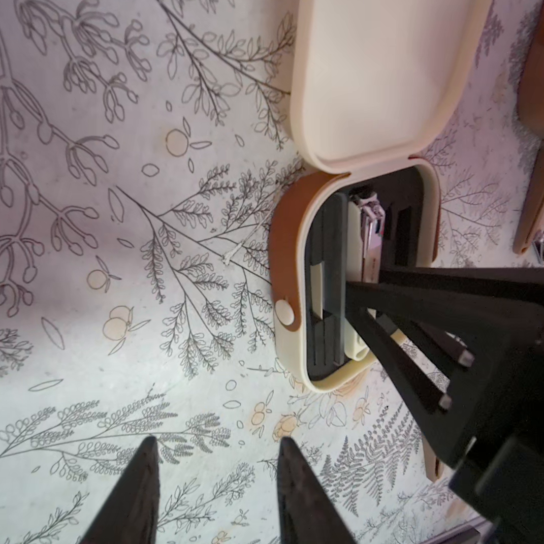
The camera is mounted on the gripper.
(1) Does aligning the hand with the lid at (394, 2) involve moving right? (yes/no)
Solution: Yes
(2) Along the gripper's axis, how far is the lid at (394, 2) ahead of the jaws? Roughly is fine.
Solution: To be level with the lid at (394, 2), the gripper must still advance 4 in.
